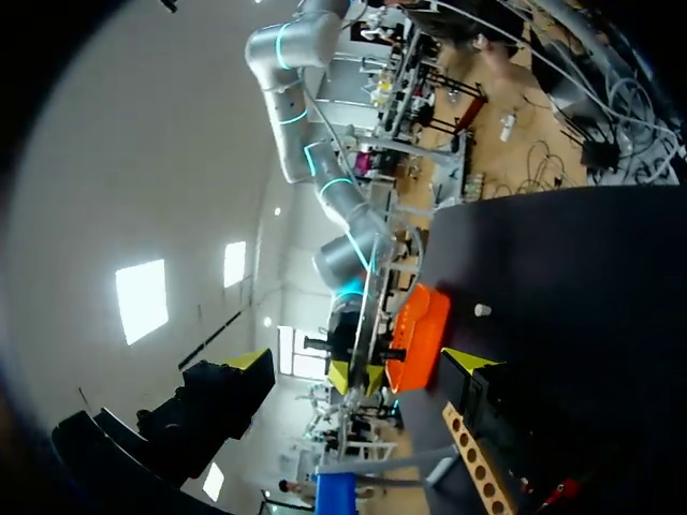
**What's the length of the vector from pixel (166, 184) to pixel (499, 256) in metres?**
Estimated: 2.29 m.

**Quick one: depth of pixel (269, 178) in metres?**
About 3.62 m from the camera.

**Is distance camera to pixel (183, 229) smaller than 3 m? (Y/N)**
Y

